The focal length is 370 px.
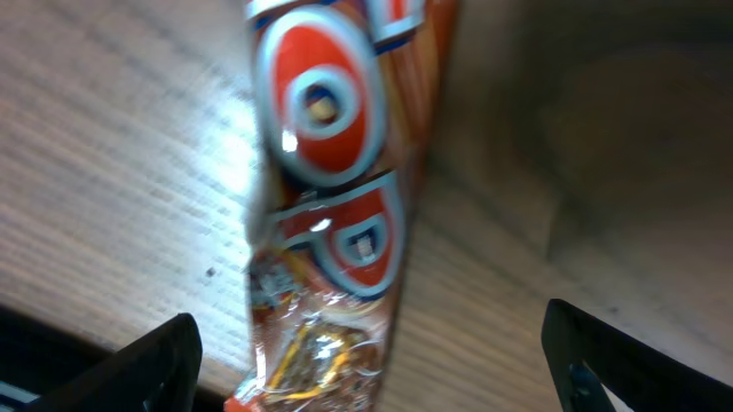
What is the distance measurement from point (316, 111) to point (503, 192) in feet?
0.199

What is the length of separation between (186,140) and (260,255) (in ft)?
0.135

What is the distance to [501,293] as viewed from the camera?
0.388 feet

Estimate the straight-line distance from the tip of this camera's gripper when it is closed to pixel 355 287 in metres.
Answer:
0.015

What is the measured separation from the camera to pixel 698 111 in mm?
91

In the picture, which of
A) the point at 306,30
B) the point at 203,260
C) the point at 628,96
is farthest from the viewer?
the point at 203,260

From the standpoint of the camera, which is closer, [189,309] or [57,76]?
[57,76]

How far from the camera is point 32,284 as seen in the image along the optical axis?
13.0 centimetres

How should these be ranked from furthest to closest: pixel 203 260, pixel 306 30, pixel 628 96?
pixel 203 260 → pixel 628 96 → pixel 306 30

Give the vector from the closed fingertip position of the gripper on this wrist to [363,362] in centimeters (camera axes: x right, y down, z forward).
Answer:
(0.0, 1.1, 1.2)

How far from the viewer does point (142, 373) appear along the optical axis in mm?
73

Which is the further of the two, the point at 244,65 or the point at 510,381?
the point at 510,381

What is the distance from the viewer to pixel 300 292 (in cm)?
9.2

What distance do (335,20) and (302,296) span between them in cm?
6.3

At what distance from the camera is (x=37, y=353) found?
0.446 feet

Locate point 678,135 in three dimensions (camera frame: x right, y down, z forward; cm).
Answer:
(8.1, -1.8, 9.4)

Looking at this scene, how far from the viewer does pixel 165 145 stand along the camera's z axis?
0.344 feet

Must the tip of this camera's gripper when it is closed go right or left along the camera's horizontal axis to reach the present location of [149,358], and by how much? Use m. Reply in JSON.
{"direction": "left", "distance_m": 0.043}

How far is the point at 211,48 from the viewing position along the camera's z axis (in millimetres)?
93

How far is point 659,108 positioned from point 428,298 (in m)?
0.081

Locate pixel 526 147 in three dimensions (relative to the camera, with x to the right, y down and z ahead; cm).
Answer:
(4.3, -1.5, 9.8)

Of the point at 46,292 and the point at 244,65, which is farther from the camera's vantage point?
the point at 46,292

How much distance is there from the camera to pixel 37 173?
111 millimetres

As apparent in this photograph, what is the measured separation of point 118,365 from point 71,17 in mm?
85

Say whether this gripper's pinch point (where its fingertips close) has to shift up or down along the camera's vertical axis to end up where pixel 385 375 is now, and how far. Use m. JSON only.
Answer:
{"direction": "down", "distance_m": 0.029}

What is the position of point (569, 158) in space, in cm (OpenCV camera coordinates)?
(5.5, -1.2, 9.9)

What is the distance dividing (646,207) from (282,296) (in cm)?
10.2
